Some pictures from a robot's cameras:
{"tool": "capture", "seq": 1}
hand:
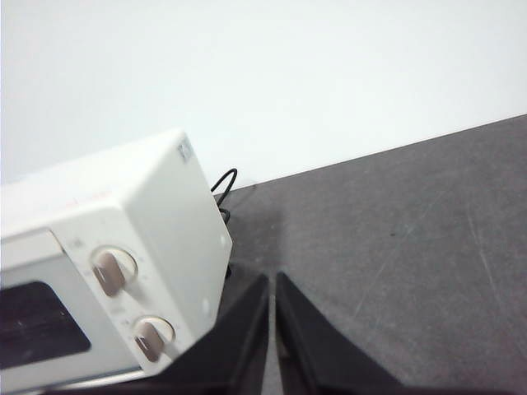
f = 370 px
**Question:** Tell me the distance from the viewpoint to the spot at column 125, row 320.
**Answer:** 32.8 cm

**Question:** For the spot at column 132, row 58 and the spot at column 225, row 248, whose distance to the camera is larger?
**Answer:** the spot at column 132, row 58

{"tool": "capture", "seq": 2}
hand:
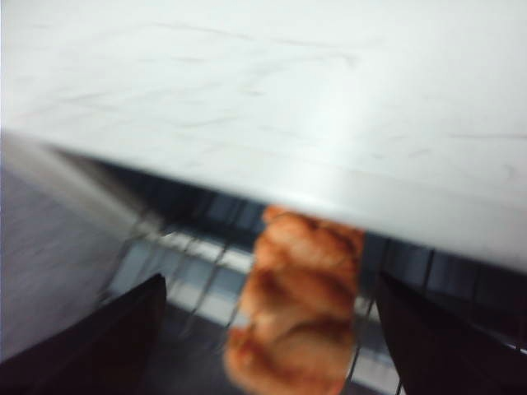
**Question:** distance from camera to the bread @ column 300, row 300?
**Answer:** 16.3 cm

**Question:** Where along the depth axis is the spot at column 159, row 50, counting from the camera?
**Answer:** 12.7 cm

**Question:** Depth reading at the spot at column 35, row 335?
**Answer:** 31.6 cm

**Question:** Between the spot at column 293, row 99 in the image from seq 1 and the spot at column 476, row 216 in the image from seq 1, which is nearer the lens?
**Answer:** the spot at column 476, row 216 in the image from seq 1

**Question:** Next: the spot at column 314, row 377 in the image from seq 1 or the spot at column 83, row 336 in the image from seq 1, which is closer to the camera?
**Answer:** the spot at column 314, row 377 in the image from seq 1

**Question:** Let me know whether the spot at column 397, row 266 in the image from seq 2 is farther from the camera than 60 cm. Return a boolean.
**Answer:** false

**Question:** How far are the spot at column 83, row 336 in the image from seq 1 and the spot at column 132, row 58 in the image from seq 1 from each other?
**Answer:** 51.1 cm

